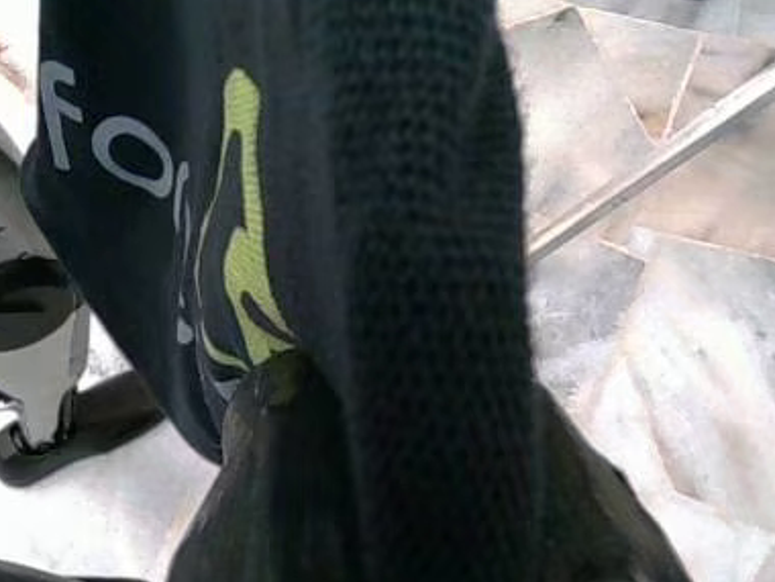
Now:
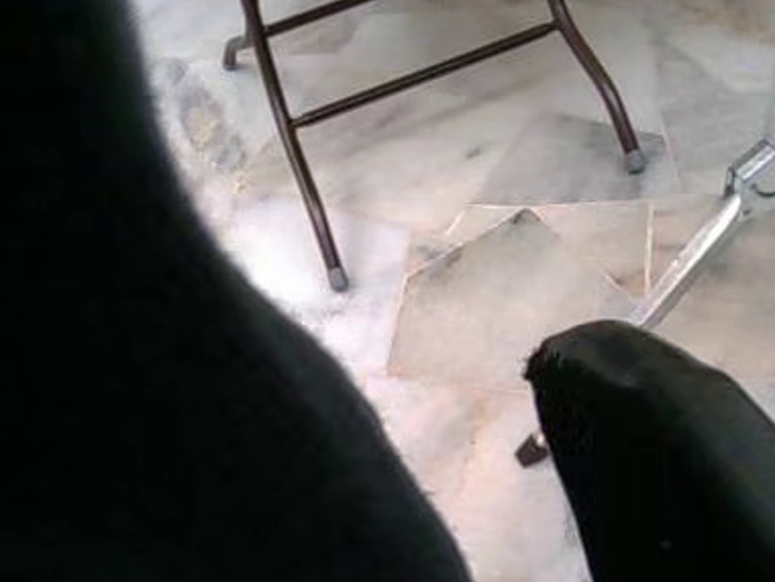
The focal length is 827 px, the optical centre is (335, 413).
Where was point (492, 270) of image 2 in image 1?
[519, 67]
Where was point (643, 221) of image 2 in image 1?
[687, 55]
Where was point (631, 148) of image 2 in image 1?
out of view
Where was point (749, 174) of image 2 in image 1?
out of view
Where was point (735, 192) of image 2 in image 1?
out of view
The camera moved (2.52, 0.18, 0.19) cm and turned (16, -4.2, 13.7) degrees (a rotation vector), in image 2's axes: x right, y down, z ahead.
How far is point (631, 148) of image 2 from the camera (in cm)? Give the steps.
In image 1: out of view, so can't triangulate
Depth ≈ 115.6 cm
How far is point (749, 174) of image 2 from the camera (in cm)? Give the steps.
In image 1: out of view, so can't triangulate
Depth ≈ 74.3 cm
